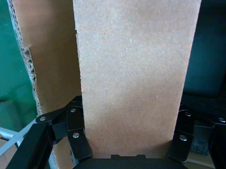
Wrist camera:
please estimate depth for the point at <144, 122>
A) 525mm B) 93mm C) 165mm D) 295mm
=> B
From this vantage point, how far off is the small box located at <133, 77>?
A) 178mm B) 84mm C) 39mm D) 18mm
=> B
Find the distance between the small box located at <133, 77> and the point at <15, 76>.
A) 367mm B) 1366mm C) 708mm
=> B
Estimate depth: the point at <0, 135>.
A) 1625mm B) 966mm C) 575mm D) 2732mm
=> B
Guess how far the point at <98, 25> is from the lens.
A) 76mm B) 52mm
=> A
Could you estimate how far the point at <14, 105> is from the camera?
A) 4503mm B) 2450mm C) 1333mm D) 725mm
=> C
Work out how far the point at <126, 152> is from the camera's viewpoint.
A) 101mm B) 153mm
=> A
